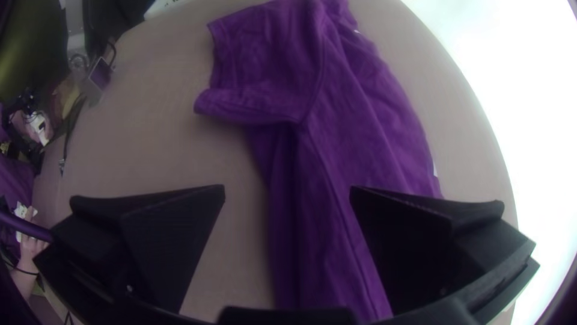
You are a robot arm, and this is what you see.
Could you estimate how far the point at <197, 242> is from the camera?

About 0.075 metres.

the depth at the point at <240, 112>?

About 0.170 metres.

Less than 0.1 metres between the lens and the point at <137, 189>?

Nope.

